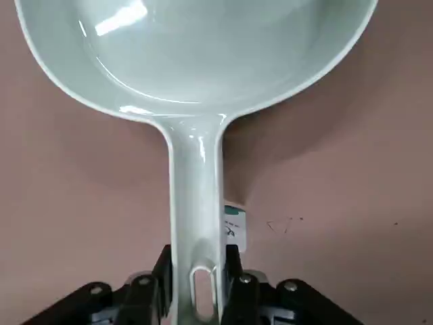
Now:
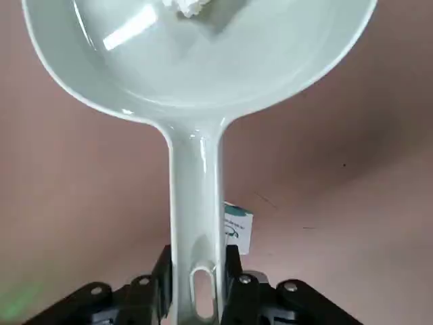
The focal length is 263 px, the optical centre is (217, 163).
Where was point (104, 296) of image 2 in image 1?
on the gripper
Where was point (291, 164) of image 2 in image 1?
[353, 307]
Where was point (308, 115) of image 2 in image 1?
[394, 250]
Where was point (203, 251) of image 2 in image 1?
moved
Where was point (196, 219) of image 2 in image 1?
moved
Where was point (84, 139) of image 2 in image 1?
[48, 216]
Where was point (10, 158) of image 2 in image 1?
out of view
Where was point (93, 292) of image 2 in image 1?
on the gripper
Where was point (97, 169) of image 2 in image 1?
[60, 261]
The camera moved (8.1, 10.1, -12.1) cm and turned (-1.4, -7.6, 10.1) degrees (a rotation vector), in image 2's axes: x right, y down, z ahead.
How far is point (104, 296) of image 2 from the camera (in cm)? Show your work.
Match in image 1: it moves with the camera, so can't triangulate
Estimated depth ~ 10.1 cm
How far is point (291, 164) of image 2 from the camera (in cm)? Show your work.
Match in image 1: (353, 307)
Lens distortion: small
With the camera's turn undone = (353, 307) rotated by (1.4, 7.6, -10.1) degrees = (424, 280)
Parallax in x = 424 - 291 = 133 px
Pixels from centre = 424 - 217 = 207 px
Depth = (focal length * move right - pixels from centre * move ahead) / parallax = (263 * 8.1 - 207 * (-12.1)) / 133 = (2130.3 - (-2504.7)) / 133 = 4635 / 133 = 34.8 cm
